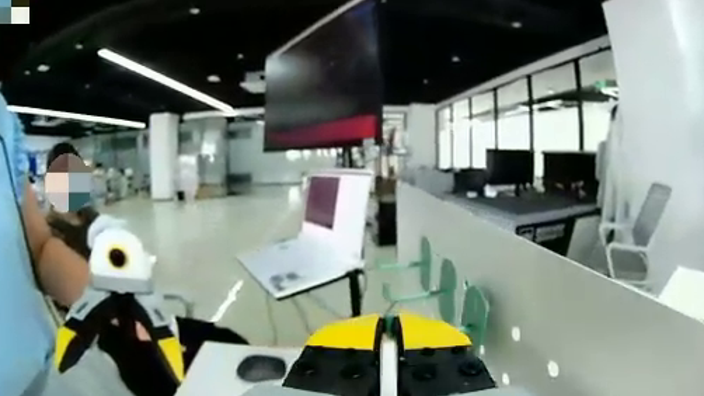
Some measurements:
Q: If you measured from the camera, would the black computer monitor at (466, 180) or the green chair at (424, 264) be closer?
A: The green chair is closer to the camera.
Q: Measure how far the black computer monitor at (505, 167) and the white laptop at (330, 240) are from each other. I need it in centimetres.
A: It's about 230.7 centimetres.
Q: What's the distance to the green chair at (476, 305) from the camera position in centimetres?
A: Close to 12.9 centimetres.
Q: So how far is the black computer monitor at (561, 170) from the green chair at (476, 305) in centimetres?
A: Close to 329.7 centimetres.
